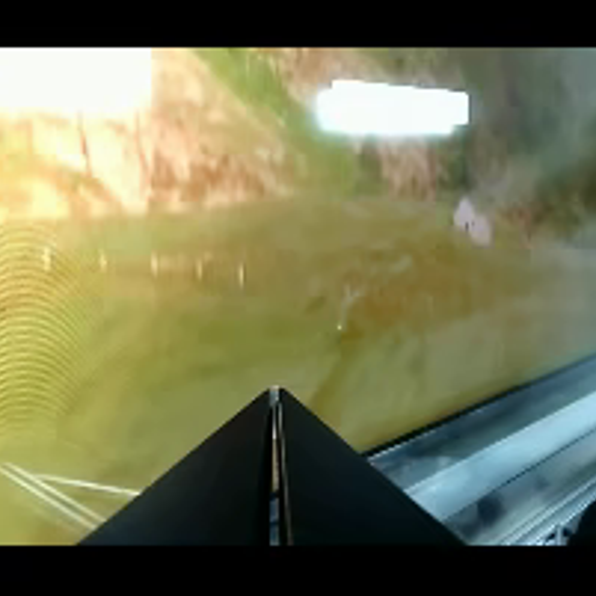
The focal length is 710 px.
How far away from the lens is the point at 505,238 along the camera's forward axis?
0.59 m

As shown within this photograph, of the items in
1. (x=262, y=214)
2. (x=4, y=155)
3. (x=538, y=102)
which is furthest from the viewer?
(x=538, y=102)

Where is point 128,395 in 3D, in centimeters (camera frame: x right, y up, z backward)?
(-8.2, -4.8, -34.2)

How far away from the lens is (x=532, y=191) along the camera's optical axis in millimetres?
611

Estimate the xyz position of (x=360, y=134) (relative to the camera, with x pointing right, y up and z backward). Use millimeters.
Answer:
(38, 100, -441)

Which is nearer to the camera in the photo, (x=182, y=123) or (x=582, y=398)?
(x=182, y=123)

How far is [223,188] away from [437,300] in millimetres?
222

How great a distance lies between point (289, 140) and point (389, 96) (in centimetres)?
9.4

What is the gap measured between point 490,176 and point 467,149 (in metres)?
0.04

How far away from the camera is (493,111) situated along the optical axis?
548 millimetres

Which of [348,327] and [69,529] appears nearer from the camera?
[69,529]

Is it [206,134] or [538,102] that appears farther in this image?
[538,102]

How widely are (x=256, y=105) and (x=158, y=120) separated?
63 millimetres

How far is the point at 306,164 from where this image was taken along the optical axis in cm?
41.2

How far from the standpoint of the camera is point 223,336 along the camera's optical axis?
382mm

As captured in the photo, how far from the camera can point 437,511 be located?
541 mm

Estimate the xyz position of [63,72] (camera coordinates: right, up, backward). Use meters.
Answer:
(-0.100, 0.096, -0.301)

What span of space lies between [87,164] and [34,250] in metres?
0.04

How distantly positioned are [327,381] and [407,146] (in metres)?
0.16

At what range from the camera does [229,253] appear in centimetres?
37.8

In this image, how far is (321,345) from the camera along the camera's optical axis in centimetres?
44.3

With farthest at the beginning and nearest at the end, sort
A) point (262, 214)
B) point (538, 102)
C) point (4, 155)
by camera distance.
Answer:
point (538, 102), point (262, 214), point (4, 155)

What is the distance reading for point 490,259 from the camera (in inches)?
22.81
